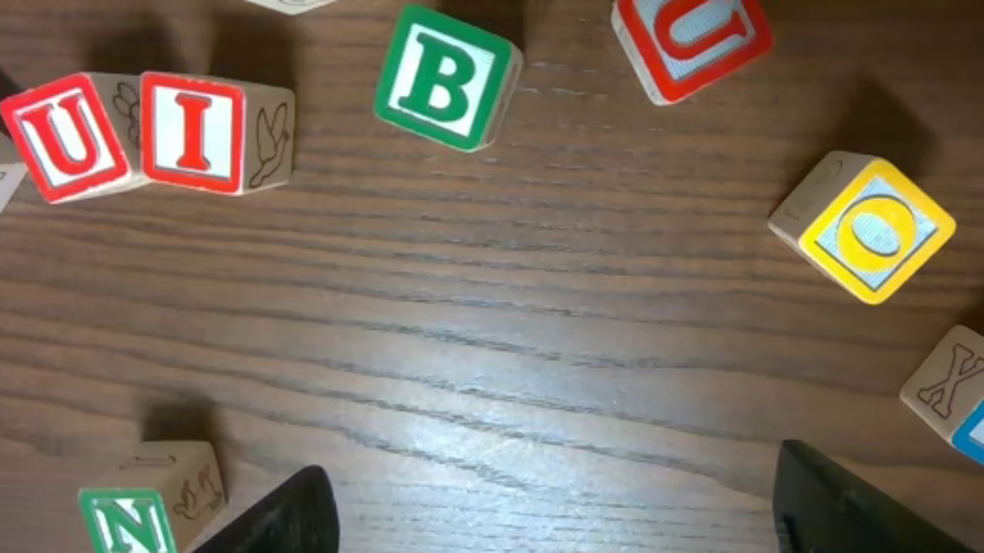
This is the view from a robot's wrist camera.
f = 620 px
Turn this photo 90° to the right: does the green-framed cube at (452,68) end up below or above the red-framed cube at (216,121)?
Below.
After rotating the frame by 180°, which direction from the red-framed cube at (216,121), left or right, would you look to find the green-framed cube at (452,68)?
Left.
